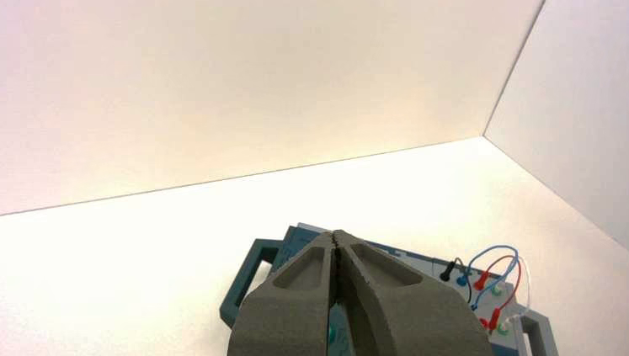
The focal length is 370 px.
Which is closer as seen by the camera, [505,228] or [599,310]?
[599,310]

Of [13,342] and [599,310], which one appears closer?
[13,342]

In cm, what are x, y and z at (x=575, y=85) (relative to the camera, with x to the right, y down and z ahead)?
(51.2, -18.2, 72.1)

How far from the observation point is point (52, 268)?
52.3 centimetres

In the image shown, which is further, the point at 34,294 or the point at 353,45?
the point at 353,45

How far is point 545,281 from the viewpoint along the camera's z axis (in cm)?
61.2

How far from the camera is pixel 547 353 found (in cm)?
41.5

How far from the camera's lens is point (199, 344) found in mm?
465

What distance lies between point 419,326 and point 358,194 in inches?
26.18

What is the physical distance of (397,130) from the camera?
2.690 feet

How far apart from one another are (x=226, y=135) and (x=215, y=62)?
0.137 metres

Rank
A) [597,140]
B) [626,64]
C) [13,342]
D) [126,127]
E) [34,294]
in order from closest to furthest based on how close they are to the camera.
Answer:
[13,342], [34,294], [126,127], [626,64], [597,140]

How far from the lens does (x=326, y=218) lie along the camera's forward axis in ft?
2.199

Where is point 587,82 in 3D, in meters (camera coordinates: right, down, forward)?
(0.520, -0.183, 0.701)

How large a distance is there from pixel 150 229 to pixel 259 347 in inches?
23.56

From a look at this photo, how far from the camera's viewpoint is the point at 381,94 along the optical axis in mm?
736

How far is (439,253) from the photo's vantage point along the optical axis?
636 millimetres

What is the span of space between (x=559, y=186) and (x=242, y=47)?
71.4 centimetres

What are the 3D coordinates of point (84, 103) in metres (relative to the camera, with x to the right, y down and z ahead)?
(-0.335, -0.109, 0.525)

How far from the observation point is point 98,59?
49.5cm

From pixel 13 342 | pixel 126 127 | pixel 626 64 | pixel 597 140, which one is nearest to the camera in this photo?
pixel 13 342

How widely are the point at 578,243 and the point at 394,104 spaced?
0.441 metres

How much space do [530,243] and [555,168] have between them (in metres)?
0.220
